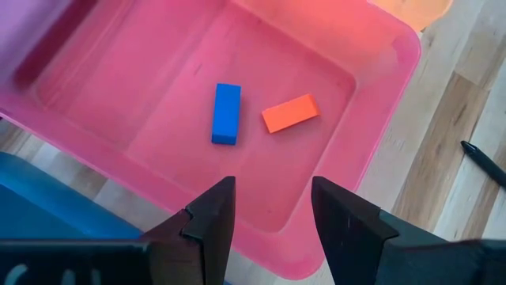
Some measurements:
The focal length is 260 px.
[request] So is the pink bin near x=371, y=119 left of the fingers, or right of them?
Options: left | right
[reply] right
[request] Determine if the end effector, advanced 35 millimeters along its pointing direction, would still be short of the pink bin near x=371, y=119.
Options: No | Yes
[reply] Yes
